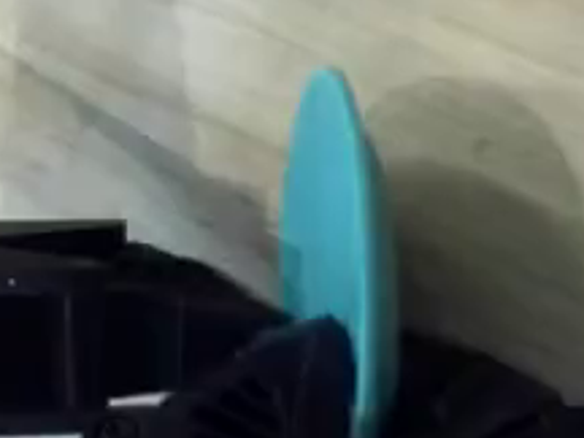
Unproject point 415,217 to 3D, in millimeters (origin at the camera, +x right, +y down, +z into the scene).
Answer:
(31, 0, 247)

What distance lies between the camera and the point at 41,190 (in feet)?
1.215

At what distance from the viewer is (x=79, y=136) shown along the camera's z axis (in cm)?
35.4

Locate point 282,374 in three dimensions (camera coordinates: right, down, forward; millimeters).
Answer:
(-1, 26, 164)

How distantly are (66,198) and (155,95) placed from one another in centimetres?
5.9

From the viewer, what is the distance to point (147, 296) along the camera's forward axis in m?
0.231

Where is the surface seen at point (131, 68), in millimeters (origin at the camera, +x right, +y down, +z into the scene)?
(-53, -49, 335)

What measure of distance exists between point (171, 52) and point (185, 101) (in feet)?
0.058

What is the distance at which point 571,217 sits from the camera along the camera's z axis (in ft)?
0.708

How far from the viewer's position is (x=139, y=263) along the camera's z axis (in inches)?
10.04

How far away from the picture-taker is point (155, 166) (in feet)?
1.059

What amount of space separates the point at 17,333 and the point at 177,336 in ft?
0.121

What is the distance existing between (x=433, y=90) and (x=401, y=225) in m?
0.035

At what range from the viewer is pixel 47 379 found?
216 millimetres

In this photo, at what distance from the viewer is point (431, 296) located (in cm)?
24.1

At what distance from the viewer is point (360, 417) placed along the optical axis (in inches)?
6.30
